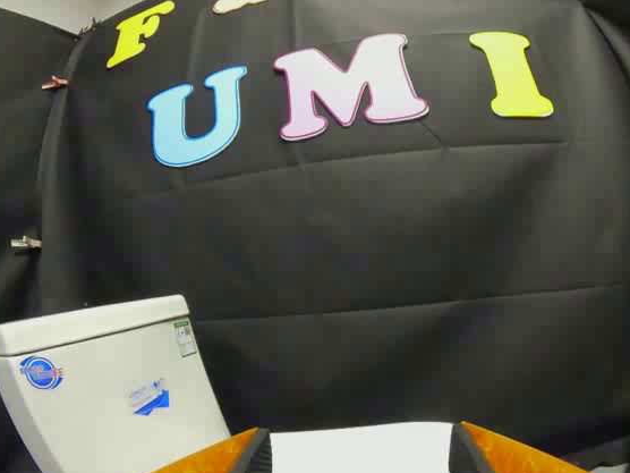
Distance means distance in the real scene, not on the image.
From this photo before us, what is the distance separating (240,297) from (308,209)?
30.8cm

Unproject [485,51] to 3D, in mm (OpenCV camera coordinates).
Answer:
(432, -588, 783)

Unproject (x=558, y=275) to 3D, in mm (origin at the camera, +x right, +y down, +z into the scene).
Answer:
(574, 95, 725)

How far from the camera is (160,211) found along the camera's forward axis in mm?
974

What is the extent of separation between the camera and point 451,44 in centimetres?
80.7

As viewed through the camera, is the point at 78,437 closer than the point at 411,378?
Yes

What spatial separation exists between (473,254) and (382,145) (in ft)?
1.191

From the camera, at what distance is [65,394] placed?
0.325 m

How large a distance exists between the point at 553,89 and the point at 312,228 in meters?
0.773

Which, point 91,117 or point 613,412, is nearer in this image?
point 613,412

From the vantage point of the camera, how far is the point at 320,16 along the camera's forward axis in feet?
2.939

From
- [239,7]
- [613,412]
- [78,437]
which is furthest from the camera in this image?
[239,7]

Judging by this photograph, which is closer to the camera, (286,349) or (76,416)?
(76,416)

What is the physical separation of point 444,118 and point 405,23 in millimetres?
376

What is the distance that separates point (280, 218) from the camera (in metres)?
0.891

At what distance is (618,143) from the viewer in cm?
68.8

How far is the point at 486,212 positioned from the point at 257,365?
2.370 feet

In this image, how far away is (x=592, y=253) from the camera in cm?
70.2

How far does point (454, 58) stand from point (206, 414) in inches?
43.10

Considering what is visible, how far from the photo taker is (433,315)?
797 millimetres

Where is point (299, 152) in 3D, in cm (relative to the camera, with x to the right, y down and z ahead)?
(-4.1, -23.8, 88.5)

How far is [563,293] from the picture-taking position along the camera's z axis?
0.718 metres

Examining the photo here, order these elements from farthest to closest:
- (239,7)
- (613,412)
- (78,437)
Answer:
(239,7)
(613,412)
(78,437)
